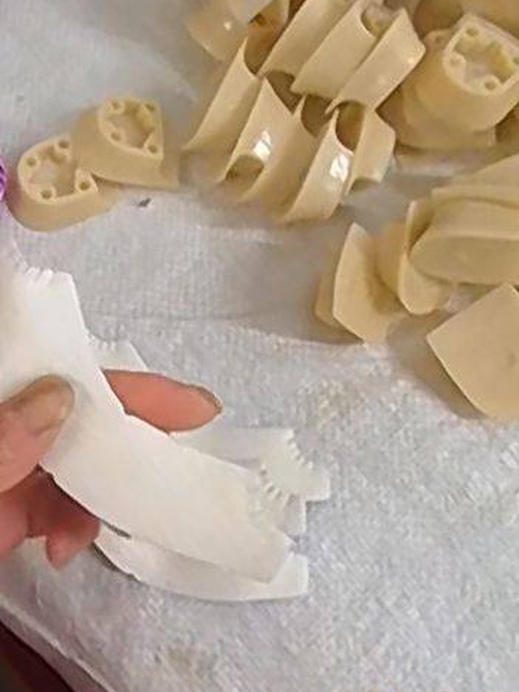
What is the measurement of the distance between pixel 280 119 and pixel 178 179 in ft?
0.177

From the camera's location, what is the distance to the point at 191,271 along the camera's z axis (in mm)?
359

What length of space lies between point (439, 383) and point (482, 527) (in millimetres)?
57

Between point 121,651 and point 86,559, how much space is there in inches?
1.35

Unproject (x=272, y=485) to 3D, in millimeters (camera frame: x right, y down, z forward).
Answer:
(4, 52, 336)

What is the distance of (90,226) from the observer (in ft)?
1.173

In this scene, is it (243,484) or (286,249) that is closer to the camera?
(243,484)

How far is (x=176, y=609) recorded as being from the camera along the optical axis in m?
0.327

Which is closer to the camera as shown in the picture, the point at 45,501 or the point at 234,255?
the point at 45,501

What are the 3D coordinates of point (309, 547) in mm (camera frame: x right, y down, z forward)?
(18, 76, 341)

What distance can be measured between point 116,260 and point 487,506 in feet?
0.584

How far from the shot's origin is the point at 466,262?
336 mm

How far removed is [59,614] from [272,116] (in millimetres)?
209

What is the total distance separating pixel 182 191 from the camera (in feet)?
1.197

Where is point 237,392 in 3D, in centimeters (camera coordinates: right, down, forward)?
(-1.0, 1.8, 35.1)

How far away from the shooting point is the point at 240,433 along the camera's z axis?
1.127 ft

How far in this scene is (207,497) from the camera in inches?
9.35

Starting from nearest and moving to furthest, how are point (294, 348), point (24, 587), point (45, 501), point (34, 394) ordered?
point (34, 394) < point (45, 501) < point (24, 587) < point (294, 348)

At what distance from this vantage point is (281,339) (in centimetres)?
35.5

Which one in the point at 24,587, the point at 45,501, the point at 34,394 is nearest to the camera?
the point at 34,394

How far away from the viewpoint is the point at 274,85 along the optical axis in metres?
0.342

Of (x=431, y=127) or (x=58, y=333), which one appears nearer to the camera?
(x=58, y=333)

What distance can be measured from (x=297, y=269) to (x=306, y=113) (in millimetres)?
66
